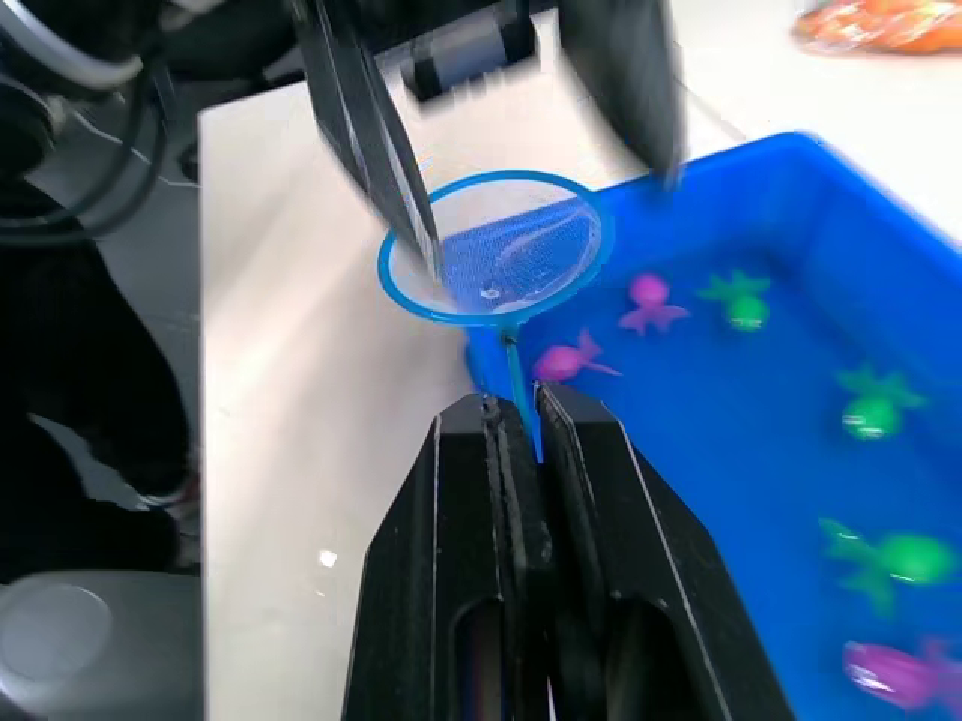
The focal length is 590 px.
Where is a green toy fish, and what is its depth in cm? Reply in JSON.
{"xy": [910, 559], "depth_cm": 20.9}
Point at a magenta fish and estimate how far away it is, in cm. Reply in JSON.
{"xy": [910, 682], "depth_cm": 18.7}
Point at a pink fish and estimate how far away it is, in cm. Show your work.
Pixel: (650, 292)
Endpoints: (624, 326), (667, 292)
Size in the image = √((667 − 624)² + (326 − 292)²) = 55 px
Actual size ≈ 2.9 cm
Depth = focal length × actual size / size in the image = 590 × 2.9 / 55 = 31.1 cm
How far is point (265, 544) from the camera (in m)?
0.27
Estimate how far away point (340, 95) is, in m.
0.13
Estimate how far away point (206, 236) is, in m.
0.44
